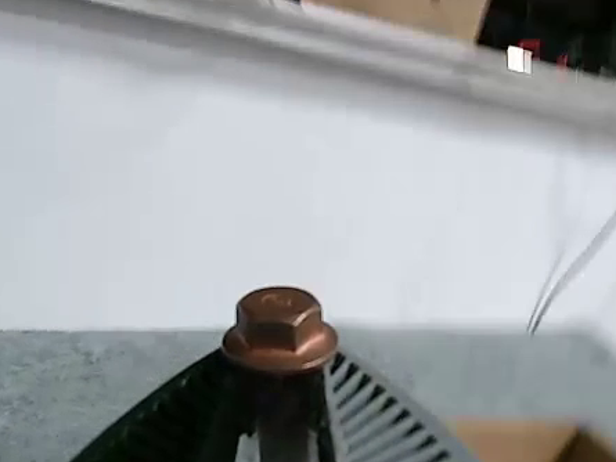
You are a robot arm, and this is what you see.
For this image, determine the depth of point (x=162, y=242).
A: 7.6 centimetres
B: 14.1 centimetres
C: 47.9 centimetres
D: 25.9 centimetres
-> C
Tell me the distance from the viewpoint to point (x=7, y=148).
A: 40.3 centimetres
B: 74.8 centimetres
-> A
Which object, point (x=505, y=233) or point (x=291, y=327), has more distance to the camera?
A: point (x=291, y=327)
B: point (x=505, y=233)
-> B
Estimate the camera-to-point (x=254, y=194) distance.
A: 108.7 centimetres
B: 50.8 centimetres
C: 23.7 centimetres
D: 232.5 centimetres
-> B
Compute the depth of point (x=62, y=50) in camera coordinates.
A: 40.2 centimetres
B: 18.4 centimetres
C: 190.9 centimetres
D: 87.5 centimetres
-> A
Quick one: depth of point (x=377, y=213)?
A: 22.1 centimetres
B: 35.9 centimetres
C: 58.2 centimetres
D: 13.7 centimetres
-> C
